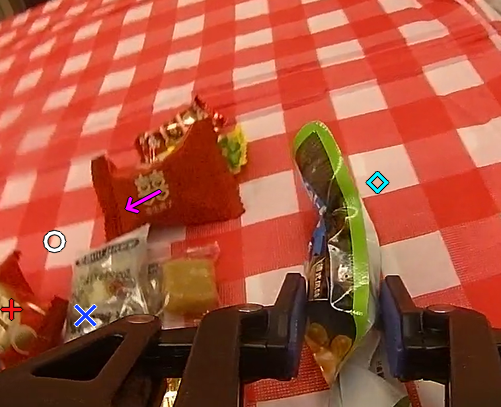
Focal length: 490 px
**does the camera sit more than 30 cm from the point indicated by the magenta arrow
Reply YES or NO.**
NO

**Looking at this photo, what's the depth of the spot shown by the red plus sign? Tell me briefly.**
Looks like 18.9 cm.

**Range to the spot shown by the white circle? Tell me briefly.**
About 26.1 cm.

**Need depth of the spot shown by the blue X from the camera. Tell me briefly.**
Looks like 19.1 cm.

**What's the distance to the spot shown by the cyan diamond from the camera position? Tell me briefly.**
Around 22.2 cm.

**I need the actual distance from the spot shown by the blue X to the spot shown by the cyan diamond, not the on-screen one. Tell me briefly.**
They're about 14.1 cm apart.

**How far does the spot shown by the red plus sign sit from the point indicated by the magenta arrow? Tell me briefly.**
roughly 7.3 cm

